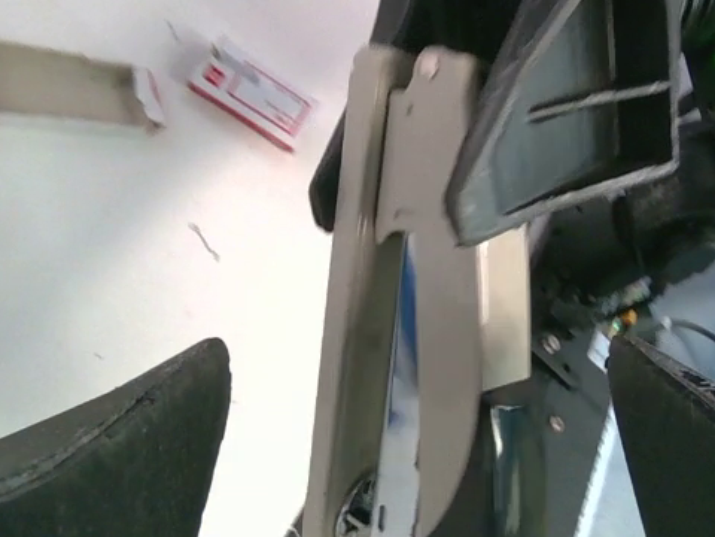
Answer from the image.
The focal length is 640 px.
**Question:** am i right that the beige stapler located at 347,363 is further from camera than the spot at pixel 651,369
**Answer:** Yes

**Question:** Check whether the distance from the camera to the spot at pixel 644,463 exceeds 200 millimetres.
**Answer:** No

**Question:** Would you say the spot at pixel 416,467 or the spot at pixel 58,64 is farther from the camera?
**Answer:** The spot at pixel 58,64

